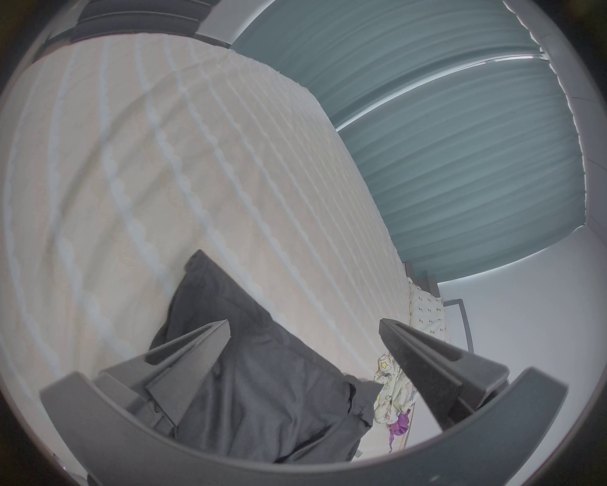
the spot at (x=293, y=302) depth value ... 25.5 cm
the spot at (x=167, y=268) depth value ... 13.7 cm
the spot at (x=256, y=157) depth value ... 28.4 cm
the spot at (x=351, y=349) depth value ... 33.9 cm
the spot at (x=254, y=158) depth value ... 28.0 cm
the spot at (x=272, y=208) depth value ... 28.2 cm
